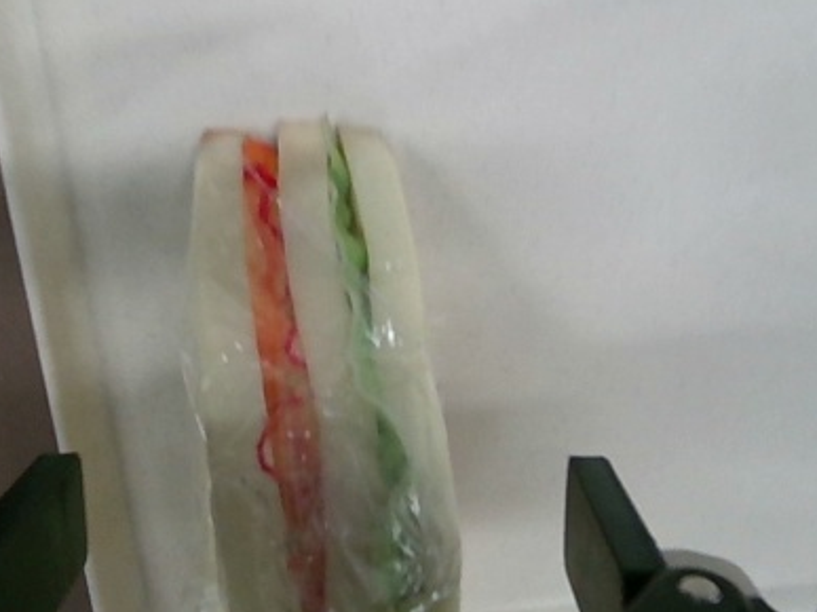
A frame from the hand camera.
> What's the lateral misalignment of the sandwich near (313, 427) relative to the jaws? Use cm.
Looks like 0.3 cm to the left.
